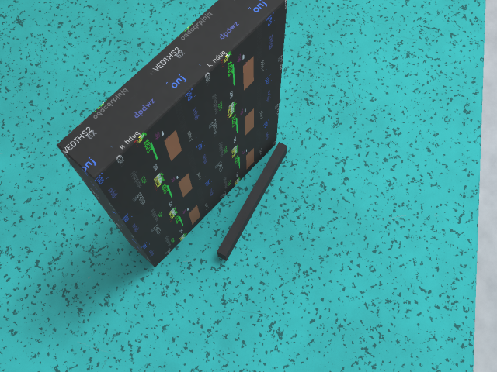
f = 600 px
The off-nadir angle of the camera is 21 degrees.
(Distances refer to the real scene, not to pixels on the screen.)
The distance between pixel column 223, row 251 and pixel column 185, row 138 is 6.3 inches.
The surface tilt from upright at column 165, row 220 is 0 degrees.
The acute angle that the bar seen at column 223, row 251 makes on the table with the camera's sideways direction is 62 degrees.
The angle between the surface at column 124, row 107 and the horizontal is 0 degrees.
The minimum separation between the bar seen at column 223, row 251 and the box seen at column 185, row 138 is 0.2 inches.
